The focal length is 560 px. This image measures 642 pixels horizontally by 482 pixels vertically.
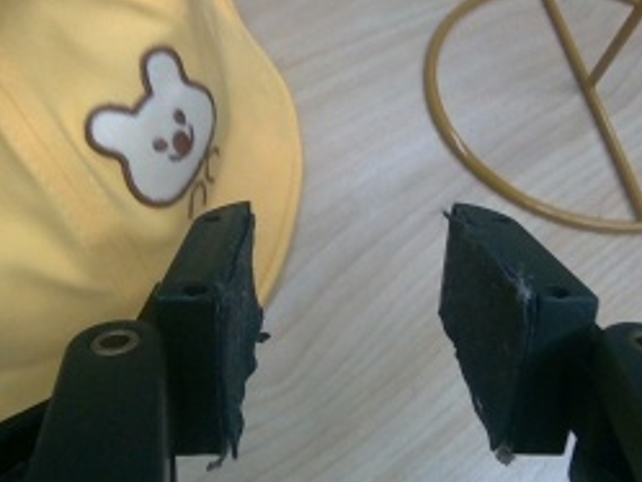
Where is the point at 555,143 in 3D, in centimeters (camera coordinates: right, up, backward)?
(11.1, 4.7, -26.9)

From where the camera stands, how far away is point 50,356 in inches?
6.73

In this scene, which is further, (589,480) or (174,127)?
(174,127)

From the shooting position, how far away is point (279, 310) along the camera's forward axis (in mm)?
226

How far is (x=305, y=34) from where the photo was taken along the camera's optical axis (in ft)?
0.960

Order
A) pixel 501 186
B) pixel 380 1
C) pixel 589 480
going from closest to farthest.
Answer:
pixel 589 480 < pixel 501 186 < pixel 380 1

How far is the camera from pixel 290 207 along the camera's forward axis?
240 mm

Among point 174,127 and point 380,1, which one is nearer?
point 174,127

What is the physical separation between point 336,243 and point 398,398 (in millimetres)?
68

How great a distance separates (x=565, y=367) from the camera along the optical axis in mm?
77

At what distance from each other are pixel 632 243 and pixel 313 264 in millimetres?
139

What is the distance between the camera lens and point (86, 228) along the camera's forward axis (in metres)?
0.159

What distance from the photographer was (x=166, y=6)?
16.8 cm

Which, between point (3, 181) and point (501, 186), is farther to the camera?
point (501, 186)

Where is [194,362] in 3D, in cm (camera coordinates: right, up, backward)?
(-1.8, -1.7, -7.7)

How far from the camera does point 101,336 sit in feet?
0.236

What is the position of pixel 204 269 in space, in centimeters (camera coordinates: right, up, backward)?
(-1.8, -0.4, -8.4)

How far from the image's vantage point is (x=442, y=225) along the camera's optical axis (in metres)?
0.247

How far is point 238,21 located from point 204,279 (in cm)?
22.7

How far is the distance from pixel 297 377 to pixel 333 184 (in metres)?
0.088

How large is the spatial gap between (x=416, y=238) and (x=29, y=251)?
0.152m

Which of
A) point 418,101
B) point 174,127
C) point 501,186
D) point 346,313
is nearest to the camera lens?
point 174,127
